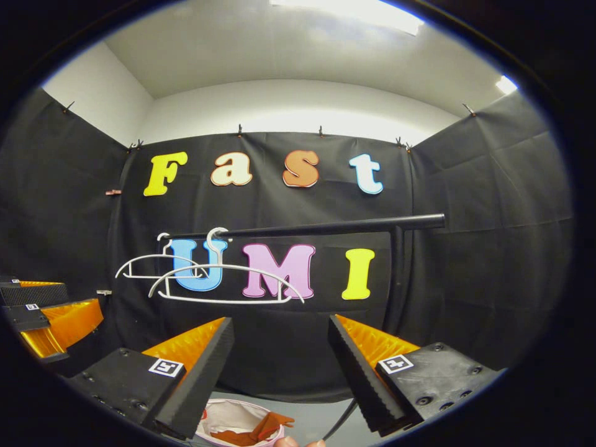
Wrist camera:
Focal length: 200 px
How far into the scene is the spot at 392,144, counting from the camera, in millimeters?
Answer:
1241 millimeters
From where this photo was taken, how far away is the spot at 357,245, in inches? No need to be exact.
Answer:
39 inches
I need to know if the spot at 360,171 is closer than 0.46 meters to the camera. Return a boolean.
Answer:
false
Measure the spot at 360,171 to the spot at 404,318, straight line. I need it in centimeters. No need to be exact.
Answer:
102 centimeters
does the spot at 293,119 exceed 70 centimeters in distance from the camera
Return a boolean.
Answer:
true
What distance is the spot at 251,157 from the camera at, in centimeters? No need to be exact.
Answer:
107 centimeters
